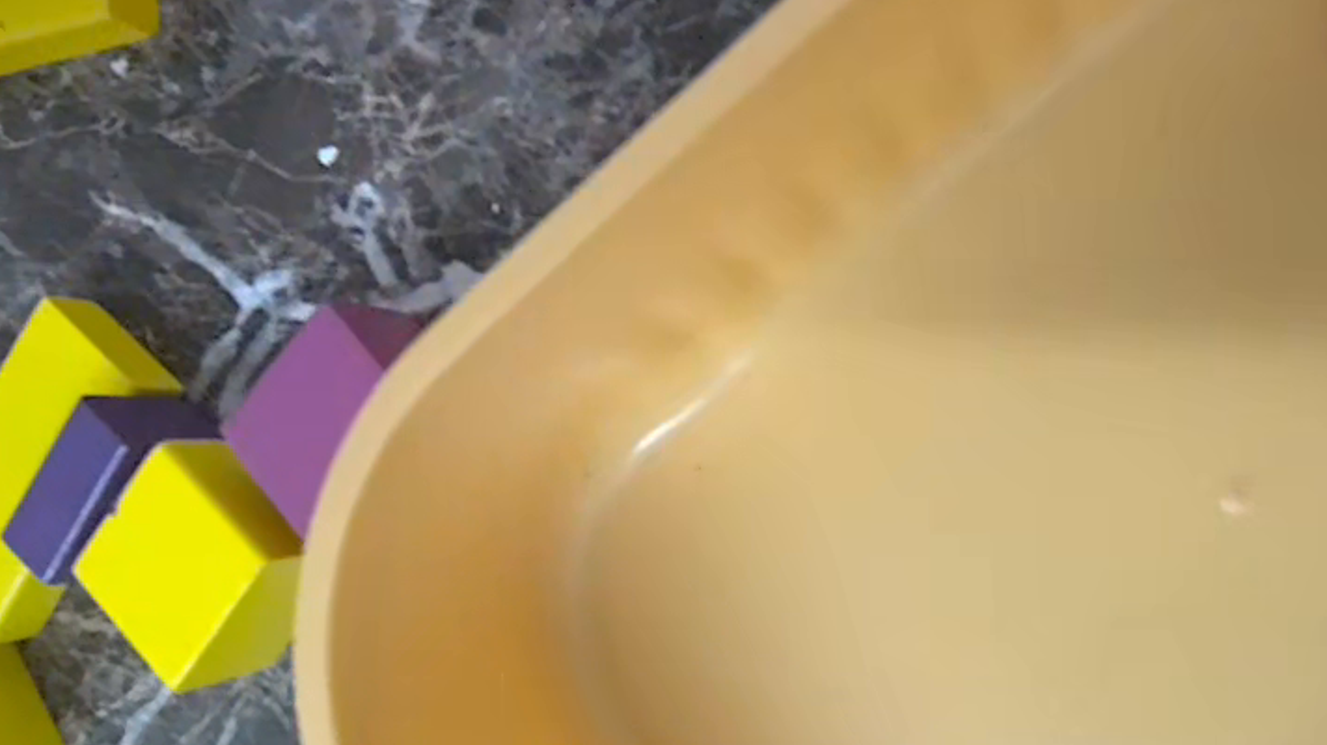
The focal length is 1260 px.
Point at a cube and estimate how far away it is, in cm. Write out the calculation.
Location: (189, 568)
Endpoints: (126, 634), (271, 507)
Size in the image = √((271 - 126)² + (634 - 507)²) = 193 px
True size ≈ 3.4 cm
Depth = focal length · true size / size in the image = 1260 · 3.4 / 193 = 22.2 cm
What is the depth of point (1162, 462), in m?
0.198
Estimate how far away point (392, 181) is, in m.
0.247
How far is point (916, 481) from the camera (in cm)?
20.9
